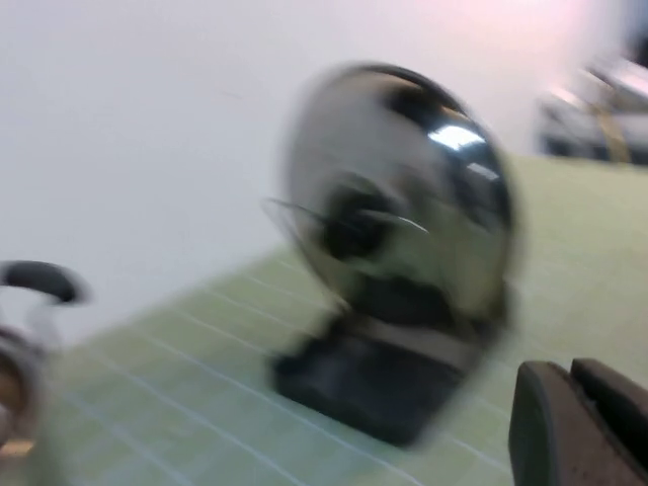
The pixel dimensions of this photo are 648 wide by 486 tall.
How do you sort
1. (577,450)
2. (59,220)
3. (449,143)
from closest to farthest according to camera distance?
(577,450) → (449,143) → (59,220)

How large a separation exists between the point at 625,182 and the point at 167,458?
2.462ft

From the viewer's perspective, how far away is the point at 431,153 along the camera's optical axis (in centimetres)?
43.2

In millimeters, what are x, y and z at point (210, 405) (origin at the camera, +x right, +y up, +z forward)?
(-92, -130, 515)

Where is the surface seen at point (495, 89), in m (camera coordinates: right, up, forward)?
(0.317, 0.293, 1.112)

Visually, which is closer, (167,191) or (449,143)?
(449,143)

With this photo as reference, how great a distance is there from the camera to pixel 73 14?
21.63 inches

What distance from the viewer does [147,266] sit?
0.667 meters

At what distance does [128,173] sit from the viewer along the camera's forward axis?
626mm

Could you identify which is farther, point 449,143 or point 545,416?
point 449,143

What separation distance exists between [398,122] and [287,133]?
0.346m

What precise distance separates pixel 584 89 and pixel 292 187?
106.8cm

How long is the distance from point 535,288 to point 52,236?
0.484 metres

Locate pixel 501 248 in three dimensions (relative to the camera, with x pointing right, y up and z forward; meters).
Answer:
(0.133, 0.002, 0.449)

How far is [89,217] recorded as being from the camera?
23.85 inches

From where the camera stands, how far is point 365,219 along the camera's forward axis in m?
0.454

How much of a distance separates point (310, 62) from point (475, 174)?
1.330ft

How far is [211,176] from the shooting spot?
2.299ft

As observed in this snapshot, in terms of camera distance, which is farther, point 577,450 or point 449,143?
point 449,143

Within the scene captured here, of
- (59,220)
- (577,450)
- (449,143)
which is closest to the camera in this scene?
(577,450)

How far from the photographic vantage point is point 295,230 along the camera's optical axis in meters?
0.535

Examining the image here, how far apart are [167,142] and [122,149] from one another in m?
0.052

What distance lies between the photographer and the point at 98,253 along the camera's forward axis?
2.041 feet
